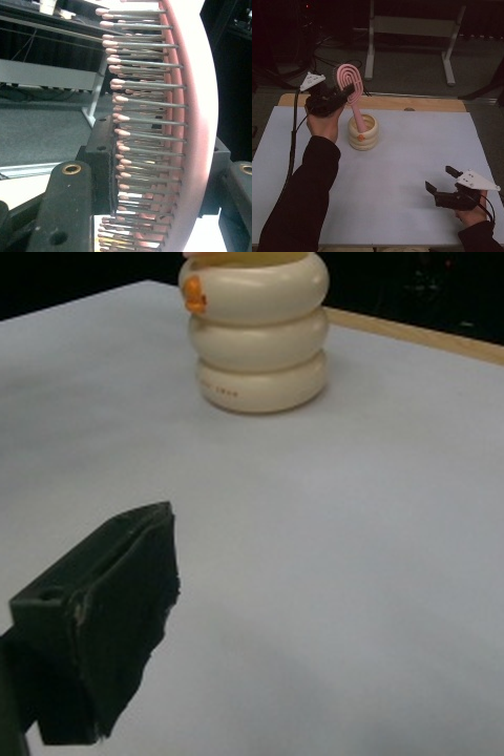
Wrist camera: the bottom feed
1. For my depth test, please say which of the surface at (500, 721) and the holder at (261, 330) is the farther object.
the holder at (261, 330)
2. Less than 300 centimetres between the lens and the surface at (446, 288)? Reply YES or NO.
YES
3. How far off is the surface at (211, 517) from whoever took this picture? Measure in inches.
10.2 inches
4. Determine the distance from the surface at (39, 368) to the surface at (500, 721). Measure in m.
0.455 metres
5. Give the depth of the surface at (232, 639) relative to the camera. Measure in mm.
198 millimetres
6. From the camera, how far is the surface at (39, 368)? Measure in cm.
44.8 centimetres
